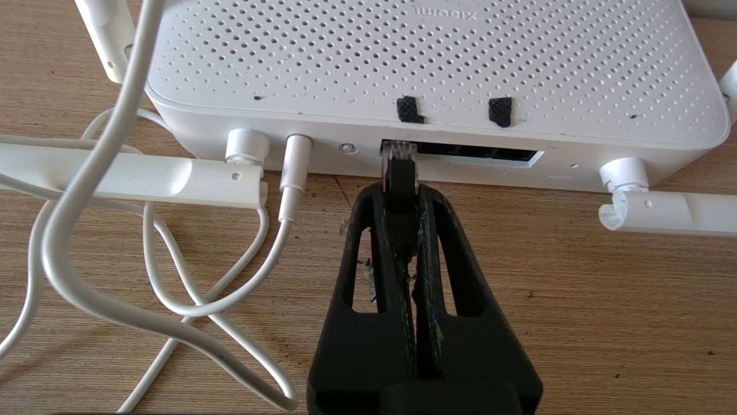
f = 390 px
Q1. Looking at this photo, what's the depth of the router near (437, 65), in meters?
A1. 0.127

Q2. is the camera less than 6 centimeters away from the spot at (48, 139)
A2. nope

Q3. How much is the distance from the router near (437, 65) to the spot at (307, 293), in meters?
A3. 0.086

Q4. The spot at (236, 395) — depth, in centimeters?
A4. 11.5

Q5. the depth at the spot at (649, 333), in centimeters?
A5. 13.3

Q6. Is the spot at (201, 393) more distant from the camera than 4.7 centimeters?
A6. yep

